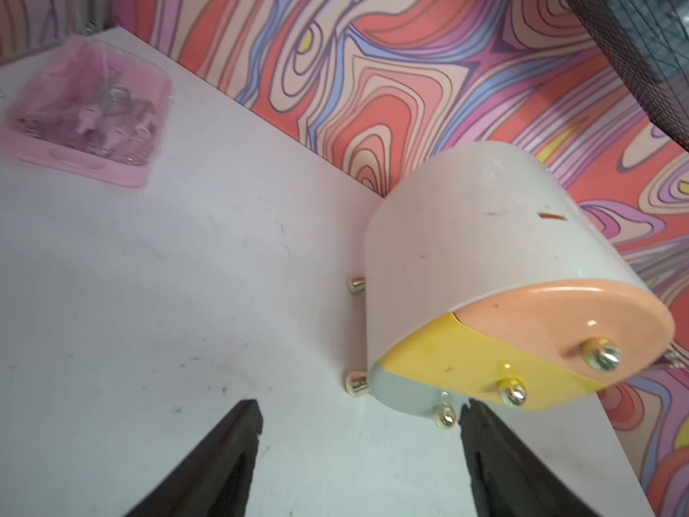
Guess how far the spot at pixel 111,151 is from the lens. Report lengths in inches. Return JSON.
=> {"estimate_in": 11.9}
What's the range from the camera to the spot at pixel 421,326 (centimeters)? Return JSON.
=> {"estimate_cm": 19.7}
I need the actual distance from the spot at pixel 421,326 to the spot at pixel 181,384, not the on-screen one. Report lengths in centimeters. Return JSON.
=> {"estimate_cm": 19.6}
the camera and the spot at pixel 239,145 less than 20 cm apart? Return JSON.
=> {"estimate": false}
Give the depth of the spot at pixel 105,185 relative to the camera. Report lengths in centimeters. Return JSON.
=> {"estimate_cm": 29.4}
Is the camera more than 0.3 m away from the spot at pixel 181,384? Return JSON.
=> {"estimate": false}
